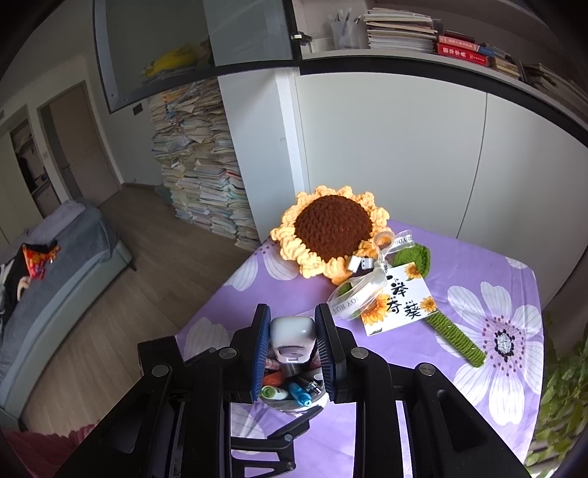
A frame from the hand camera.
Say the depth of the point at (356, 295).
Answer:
Around 0.27 m
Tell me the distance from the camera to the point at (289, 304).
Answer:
Around 0.34 m
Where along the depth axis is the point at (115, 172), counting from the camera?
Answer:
Around 2.65 m
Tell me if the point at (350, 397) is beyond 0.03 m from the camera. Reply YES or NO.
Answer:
YES
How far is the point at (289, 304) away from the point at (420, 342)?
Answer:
Around 0.20 m
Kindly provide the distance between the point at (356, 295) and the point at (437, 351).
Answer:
Around 0.15 m
